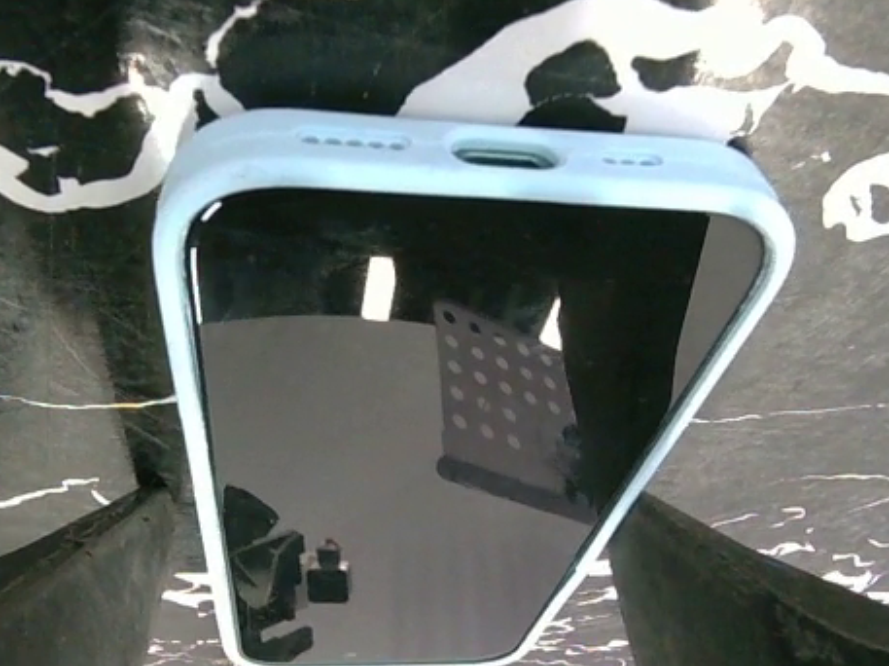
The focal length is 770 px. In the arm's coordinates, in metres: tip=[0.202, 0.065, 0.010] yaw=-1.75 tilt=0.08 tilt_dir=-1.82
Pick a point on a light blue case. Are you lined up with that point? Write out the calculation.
Light blue case: pixel (248, 150)
Spot straight below the gripper: (386, 502)
Offset right in the picture ≈ -0.015 m
Offset up in the picture ≈ 0.083 m
Picture right, in the arm's axes = (cos(yaw), sin(yaw)) = (cos(-1.75), sin(-1.75)) = (-0.178, -0.984)
Picture up, in the arm's axes = (-sin(yaw), cos(yaw)) = (0.984, -0.178)
Move = offset right × picture right + offset up × picture up = -0.015 × (-0.178, -0.984) + 0.083 × (0.984, -0.178) = (0.084, 0.000) m
Goal = tip + move = (0.202, 0.065) + (0.084, 0.000) = (0.286, 0.065) m
Length of the move = √(0.084² + 0.000²) = 0.084 m
Lined up (within 0.02 m)? 0.084 ≥ 0.02, so no
